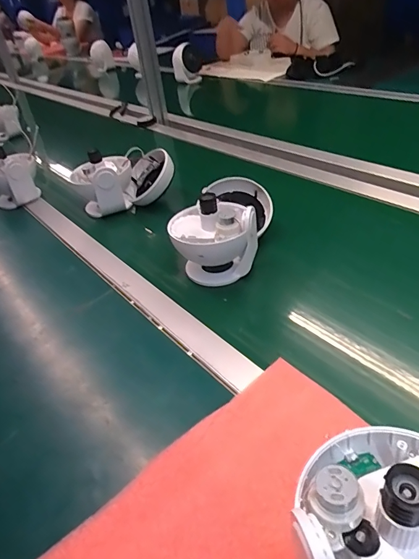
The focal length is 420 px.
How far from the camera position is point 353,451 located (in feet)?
0.960

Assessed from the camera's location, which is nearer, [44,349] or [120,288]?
[44,349]

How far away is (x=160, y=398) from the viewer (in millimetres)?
450

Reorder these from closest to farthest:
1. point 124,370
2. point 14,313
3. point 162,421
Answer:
point 162,421
point 124,370
point 14,313

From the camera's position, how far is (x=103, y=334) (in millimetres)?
522

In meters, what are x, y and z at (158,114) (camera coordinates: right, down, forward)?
(-0.143, -0.464, 1.178)

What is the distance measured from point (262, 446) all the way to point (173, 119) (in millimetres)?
1040

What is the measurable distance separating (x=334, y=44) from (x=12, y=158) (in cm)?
147.8

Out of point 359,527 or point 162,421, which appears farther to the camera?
point 162,421

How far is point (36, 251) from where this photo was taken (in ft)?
2.332

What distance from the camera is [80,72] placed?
244.8 centimetres

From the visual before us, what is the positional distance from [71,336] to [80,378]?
67 mm

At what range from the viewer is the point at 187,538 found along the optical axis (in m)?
0.323

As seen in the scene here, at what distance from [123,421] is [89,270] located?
0.883ft

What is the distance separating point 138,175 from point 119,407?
507 mm

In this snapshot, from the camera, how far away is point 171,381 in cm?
46.3

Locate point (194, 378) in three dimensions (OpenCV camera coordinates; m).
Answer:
(-0.016, 0.109, 0.460)

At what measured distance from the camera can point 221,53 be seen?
1713 millimetres

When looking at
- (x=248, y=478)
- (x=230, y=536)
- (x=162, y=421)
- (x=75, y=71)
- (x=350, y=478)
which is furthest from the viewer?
(x=75, y=71)

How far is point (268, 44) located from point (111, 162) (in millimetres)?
1200

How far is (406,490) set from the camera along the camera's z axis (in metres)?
0.227

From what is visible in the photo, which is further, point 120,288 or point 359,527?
point 120,288

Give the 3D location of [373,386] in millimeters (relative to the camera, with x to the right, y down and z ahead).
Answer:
(167, 109, 428)
